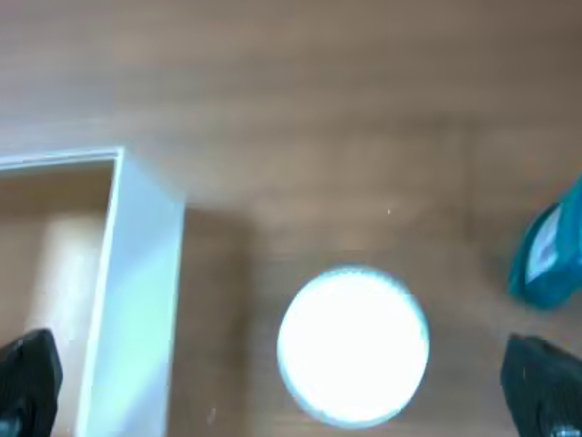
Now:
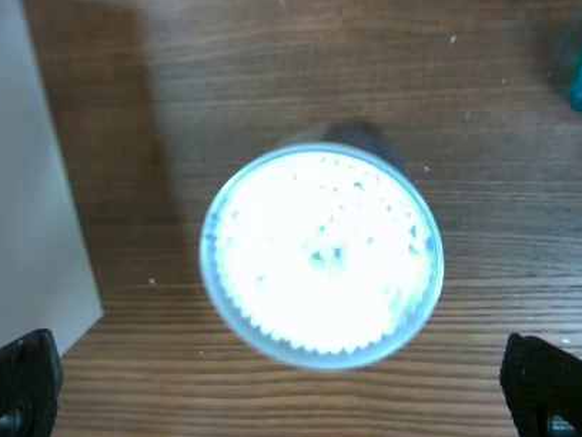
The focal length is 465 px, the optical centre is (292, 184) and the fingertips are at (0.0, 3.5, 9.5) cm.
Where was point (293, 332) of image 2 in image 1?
[330, 403]
